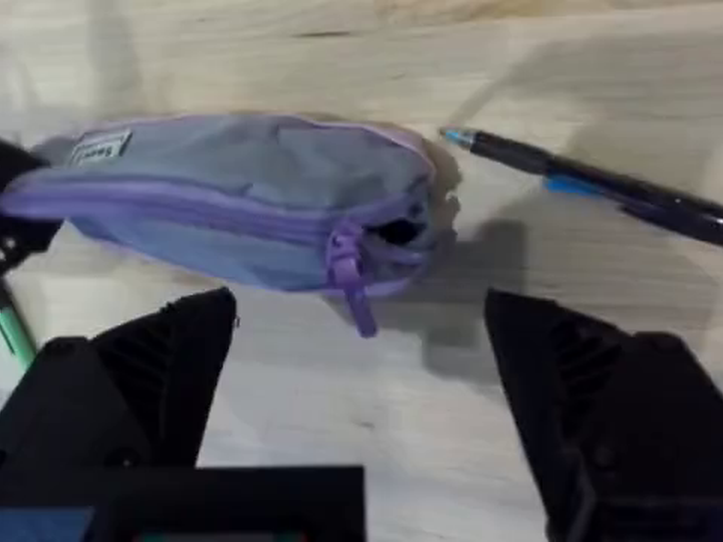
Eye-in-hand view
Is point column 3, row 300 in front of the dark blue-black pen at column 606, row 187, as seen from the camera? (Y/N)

N

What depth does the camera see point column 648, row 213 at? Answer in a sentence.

From the lens, point column 648, row 213 is about 24.4 centimeters away.

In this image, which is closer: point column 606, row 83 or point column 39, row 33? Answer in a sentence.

In this photo, of point column 606, row 83 and point column 39, row 33, the one closer to the camera is point column 606, row 83.

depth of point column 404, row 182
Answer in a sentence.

From the look of it, point column 404, row 182 is 23.4 centimeters from the camera.

